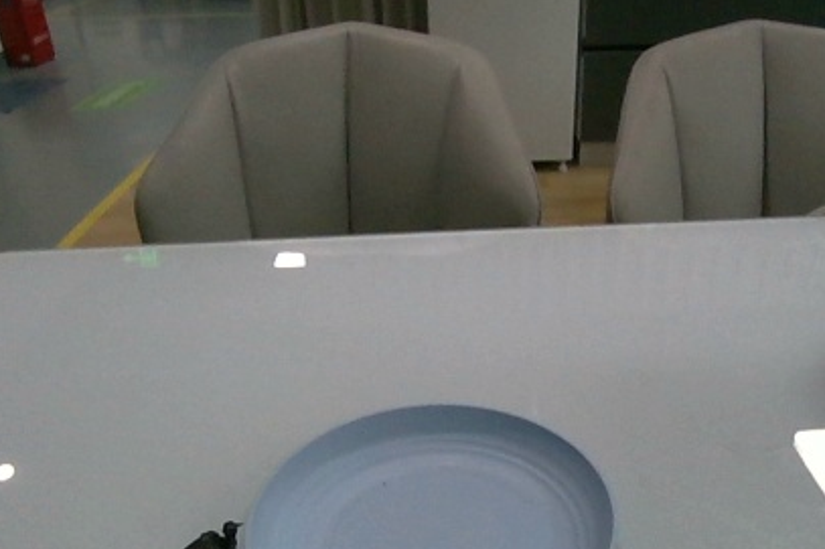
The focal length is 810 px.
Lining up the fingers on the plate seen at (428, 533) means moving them 3.3 cm to the left and 24.9 cm down.
